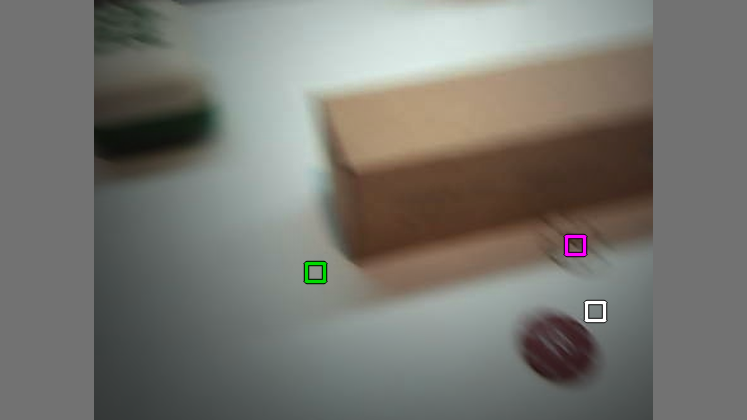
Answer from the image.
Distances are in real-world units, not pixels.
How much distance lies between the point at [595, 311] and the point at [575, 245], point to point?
about 4.5 cm
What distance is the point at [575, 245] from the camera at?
about 33.6 cm
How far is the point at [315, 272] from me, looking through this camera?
about 32.3 cm
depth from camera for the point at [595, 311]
about 30.6 cm
